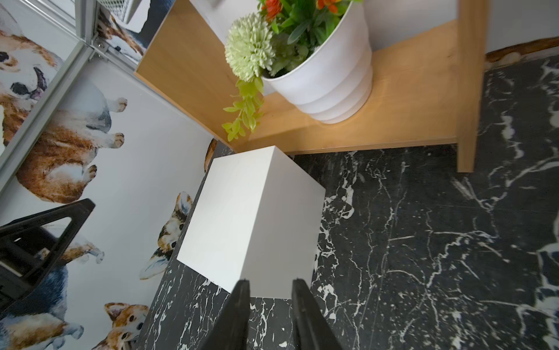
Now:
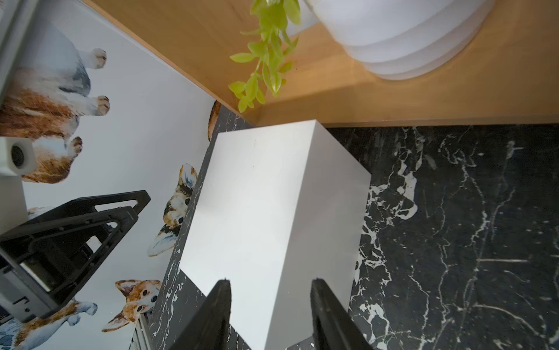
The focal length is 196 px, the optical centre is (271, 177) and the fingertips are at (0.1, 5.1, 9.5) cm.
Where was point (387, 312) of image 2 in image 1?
[336, 289]
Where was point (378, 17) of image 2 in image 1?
[308, 87]
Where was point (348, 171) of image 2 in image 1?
[303, 183]
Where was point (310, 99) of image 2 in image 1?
[279, 136]
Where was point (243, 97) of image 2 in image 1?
[231, 132]
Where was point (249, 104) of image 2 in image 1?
[235, 136]
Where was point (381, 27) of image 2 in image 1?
[312, 93]
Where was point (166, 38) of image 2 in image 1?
[182, 96]
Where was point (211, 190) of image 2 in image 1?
[206, 200]
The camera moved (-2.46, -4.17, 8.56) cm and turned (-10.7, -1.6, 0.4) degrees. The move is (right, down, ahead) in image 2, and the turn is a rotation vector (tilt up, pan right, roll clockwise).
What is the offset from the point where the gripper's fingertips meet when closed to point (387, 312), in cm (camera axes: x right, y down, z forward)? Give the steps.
Same point in image 1: (336, 289)
Lens distortion: small
With the camera's turn undone = (336, 289) rotated by (10.7, 1.6, -0.4) degrees = (337, 245)
Parallax in y = 245 - 312 = -67 px
Pixels from centre = 245 - 177 = 68 px
Depth = (focal length * move down - pixels from centre * move ahead) / parallax = (196 * (-4.17) - 68 * 8.56) / (-67) = (-817.32 - 582.08) / (-67) = -1399.4 / (-67) = 20.9 cm
Right of the camera ≈ 12.5 cm
Down from the camera ≈ 13.5 cm
Offset = (right, down, depth) - fingertips = (12.5, 13.5, 20.9) - (0.1, 5.1, 9.5) = (12.4, 8.4, 11.4) cm
Would closing now pinch that exact spot? no
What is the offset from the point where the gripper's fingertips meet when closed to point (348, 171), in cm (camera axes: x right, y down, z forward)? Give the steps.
Same point in image 1: (303, 183)
Lens distortion: small
With the camera's turn undone = (303, 183) rotated by (10.7, 1.6, -0.4) degrees = (309, 146)
Parallax in x = 309 - 348 = -39 px
Pixels from centre = 309 - 271 = 38 px
Depth = (focal length * move right - pixels from centre * move ahead) / parallax = (196 * (-2.46) - 38 * 8.56) / (-39) = (-482.16 - 325.28) / (-39) = -807.44 / (-39) = 20.7 cm
Right of the camera = (x - centre x) * depth / focal length = (348 - 271) * 20.7 / 196 = 8.1 cm
Down from the camera = (y - centre y) * depth / focal length = (171 - 177) * 20.7 / 196 = -0.6 cm
Offset = (right, down, depth) - fingertips = (8.1, -0.6, 20.7) - (0.1, 5.1, 9.5) = (8.0, -5.7, 11.2) cm
Would closing now pinch that exact spot? no
